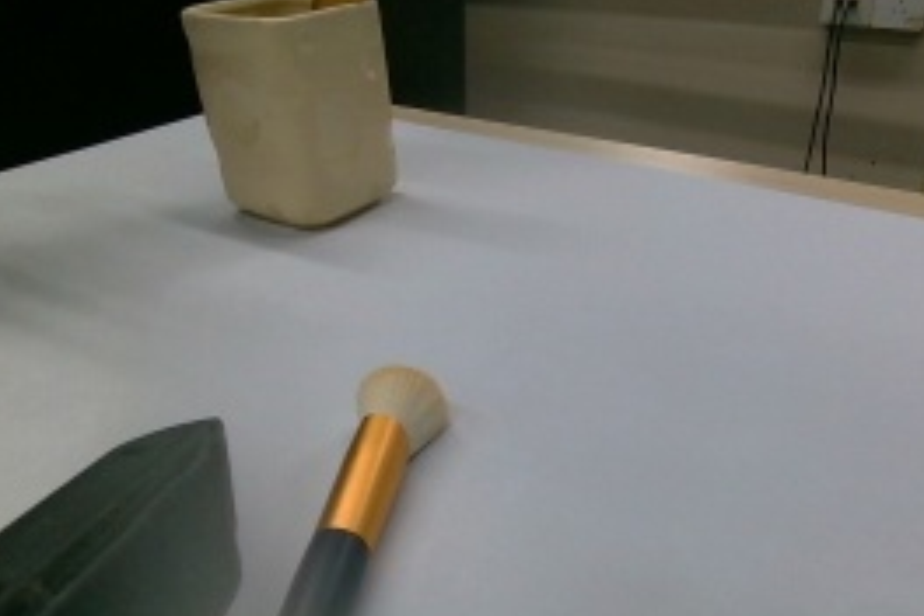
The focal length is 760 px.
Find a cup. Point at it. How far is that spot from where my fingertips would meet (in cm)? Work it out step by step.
Where the fingertips would meet: pixel (591, 439), depth: about 11.2 cm
Cup: pixel (295, 110), depth: about 37.9 cm
Forward = object depth - fingertip depth = 37.9 - 11.2 = 26.7 cm
Right of the fingertips: about -12.6 cm
Down from the fingertips: about -14.9 cm
Distance = sqrt(forward^2 + right^2 + down^2) = sqrt(26.7^2 + (-12.6)^2 + (-14.9)^2) = 33.1 cm
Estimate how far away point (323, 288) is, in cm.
36.2
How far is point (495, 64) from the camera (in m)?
1.714
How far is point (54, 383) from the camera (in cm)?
30.2
